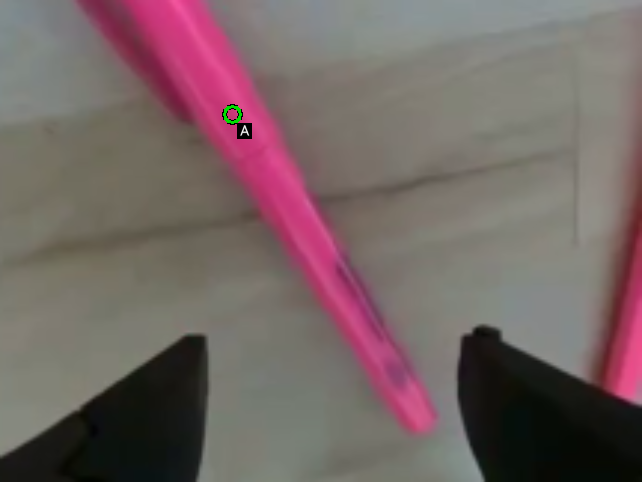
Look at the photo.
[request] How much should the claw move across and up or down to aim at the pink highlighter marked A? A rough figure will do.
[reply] 2 cm left, 4 cm up
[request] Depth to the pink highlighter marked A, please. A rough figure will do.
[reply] 10 cm
